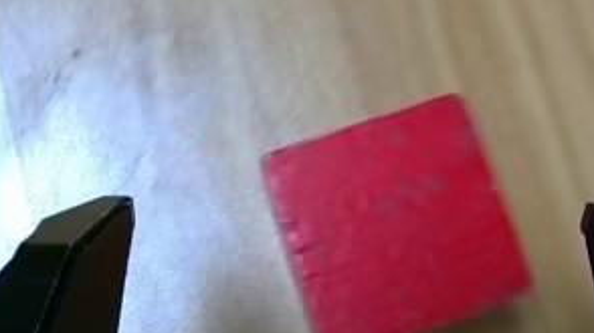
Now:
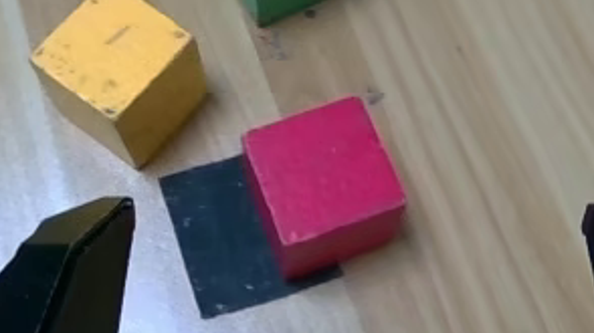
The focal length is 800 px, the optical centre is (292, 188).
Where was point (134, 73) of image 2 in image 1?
out of view
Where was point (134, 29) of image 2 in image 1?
out of view
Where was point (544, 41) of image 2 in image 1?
out of view
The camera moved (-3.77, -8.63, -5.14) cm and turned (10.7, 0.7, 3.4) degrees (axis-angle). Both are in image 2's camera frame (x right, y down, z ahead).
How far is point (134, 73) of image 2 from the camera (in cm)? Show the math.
Match in image 1: out of view, so can't triangulate
Depth by eye ≈ 24.9 cm
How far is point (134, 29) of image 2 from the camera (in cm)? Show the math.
Match in image 1: out of view, so can't triangulate
Depth by eye ≈ 25.5 cm
